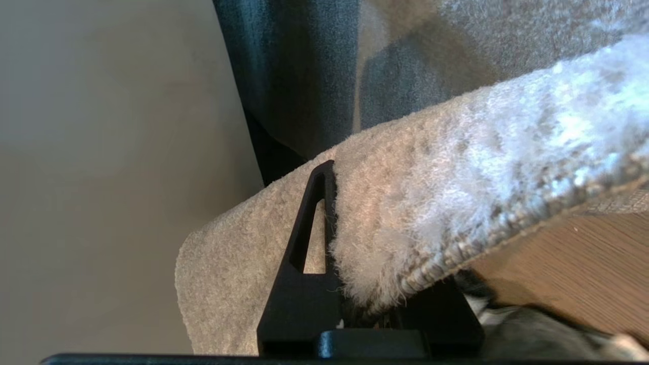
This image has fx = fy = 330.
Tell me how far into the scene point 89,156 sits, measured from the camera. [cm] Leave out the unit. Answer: 19.2
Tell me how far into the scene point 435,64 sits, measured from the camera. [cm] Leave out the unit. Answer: 26.1
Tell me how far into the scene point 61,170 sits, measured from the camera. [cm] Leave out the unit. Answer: 18.4
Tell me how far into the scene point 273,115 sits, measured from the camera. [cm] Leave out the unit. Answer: 53.6
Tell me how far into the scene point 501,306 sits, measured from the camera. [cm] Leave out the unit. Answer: 38.1
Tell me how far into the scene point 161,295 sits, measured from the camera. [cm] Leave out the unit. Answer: 28.4
